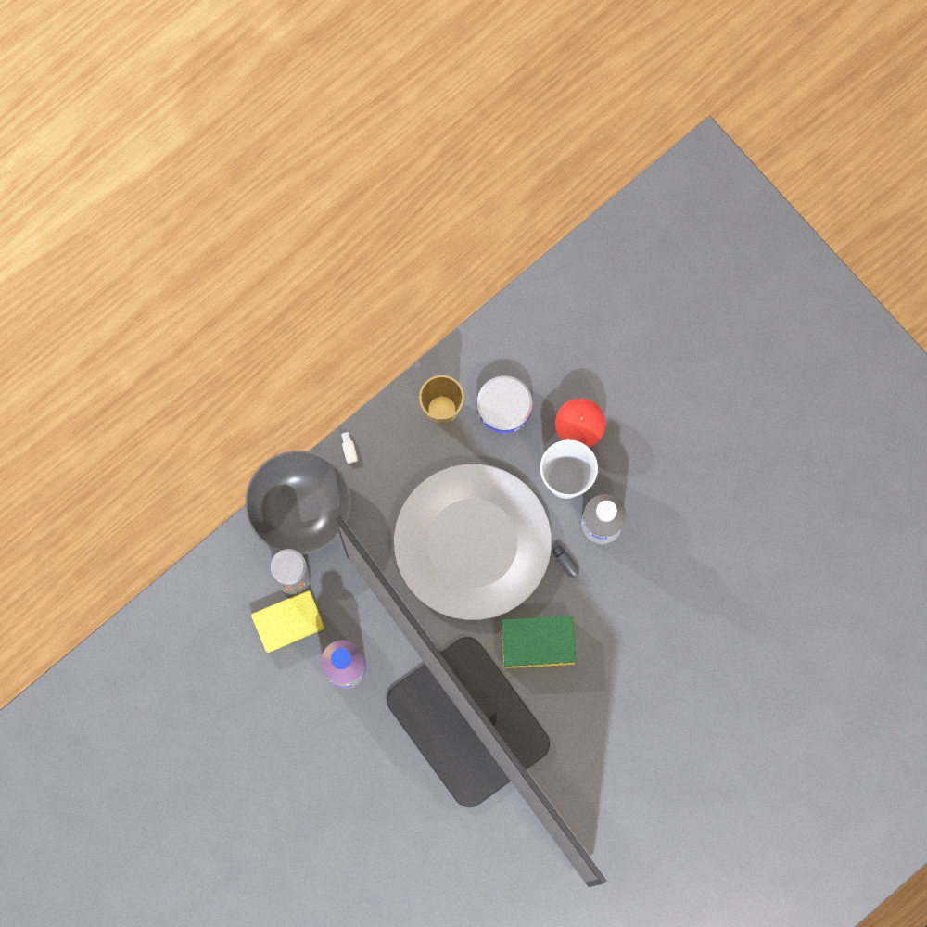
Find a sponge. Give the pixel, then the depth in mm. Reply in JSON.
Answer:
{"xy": [538, 641], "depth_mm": 3887}

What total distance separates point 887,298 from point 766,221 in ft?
3.205

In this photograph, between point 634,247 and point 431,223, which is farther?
point 431,223

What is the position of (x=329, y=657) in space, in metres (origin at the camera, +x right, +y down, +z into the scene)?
(-0.197, 0.286, 3.792)

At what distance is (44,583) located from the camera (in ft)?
15.929

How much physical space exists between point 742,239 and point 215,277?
4.270ft

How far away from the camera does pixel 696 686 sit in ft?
12.835

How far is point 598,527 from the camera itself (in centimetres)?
384.0

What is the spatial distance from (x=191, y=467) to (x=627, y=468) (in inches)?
47.33

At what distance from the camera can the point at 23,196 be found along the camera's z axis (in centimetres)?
498.5

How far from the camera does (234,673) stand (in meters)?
3.915

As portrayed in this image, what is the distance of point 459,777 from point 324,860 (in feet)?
0.778

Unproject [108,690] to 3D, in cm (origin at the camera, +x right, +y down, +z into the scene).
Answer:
(-53.9, 34.4, 391.0)

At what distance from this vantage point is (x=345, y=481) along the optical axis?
3904mm

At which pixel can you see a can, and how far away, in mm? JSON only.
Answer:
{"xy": [290, 572], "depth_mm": 3807}

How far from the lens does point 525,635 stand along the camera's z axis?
3.889 metres

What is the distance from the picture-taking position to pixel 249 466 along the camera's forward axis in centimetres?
489.4

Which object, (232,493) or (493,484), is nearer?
(493,484)
